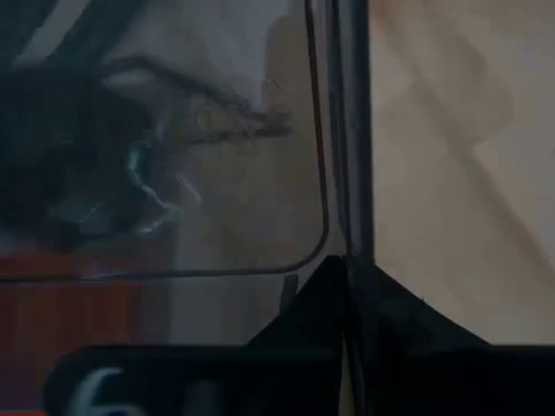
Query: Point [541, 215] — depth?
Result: It's about 25.9 centimetres away.
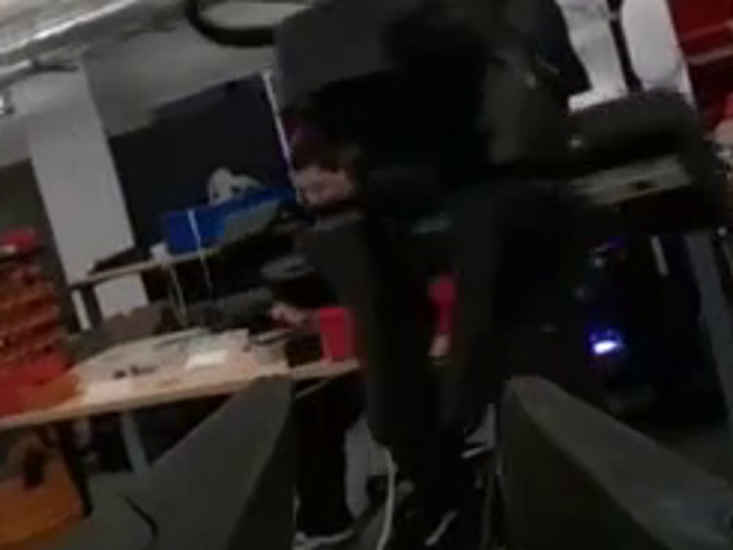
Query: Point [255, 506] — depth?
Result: It's about 7.5 centimetres away.
